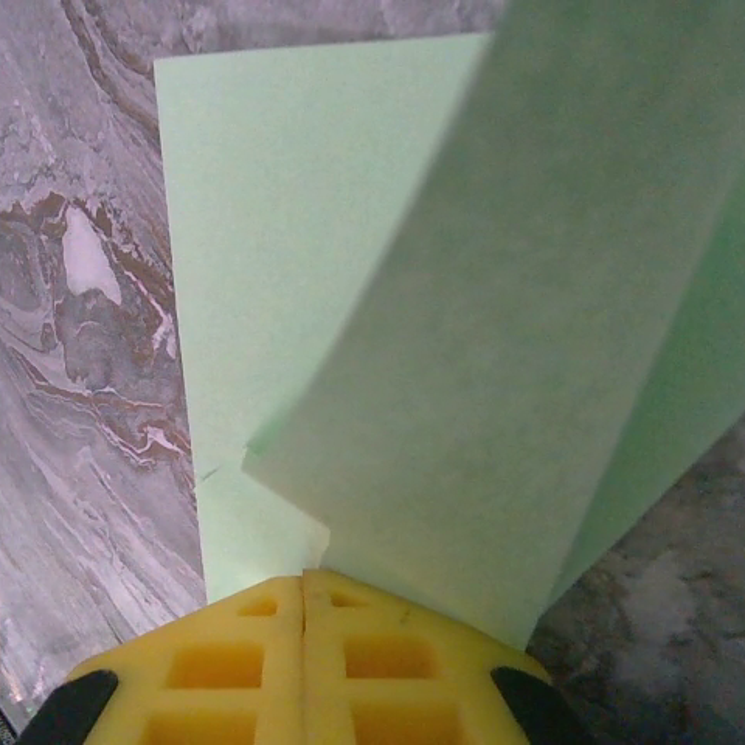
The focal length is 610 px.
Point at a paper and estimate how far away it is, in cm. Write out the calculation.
Location: (446, 446)
Opposite edges: (473, 38), (477, 625)
Apparent size = sqrt((477 - 473)**2 + (625 - 38)**2) = 587 px
True size ~ 6.3 cm
Distance from the camera = focal length * true size / apparent size = 610 * 6.3 / 587 = 6.5 cm
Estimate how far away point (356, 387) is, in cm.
7.5
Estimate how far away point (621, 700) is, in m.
0.06
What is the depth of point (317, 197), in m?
0.07
